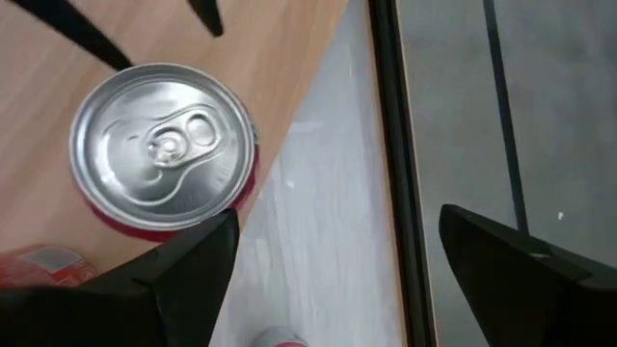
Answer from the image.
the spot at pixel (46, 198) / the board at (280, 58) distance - 183 mm
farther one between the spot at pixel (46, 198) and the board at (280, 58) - the board at (280, 58)
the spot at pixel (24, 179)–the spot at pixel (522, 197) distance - 1887 mm
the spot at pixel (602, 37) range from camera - 1884 mm
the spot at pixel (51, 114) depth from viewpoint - 191 mm
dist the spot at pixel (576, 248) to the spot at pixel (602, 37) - 1292 mm
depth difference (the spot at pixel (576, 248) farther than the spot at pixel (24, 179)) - 1485 mm
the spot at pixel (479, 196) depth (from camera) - 1490 mm
